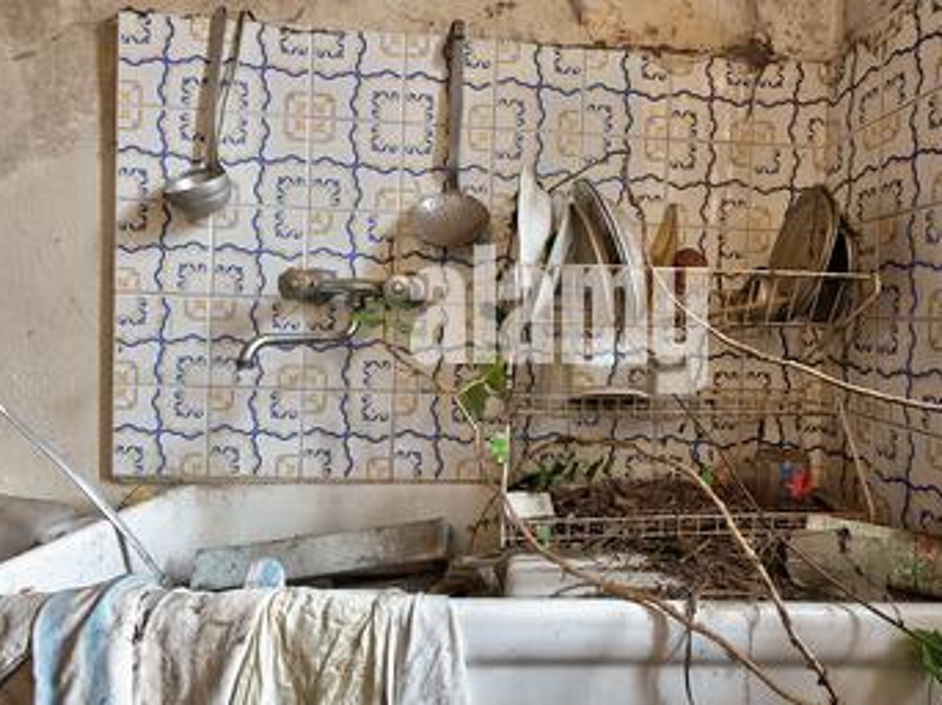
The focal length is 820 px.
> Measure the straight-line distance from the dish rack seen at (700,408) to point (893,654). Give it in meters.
~0.478 m
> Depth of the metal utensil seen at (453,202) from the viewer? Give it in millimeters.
It's 1158 mm away.
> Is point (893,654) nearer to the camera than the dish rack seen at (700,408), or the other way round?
Point (893,654).
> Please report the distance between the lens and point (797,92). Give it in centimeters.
Close to 120.7 cm.
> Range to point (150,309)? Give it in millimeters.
It's about 1140 mm away.
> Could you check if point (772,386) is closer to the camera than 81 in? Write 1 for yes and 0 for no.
1
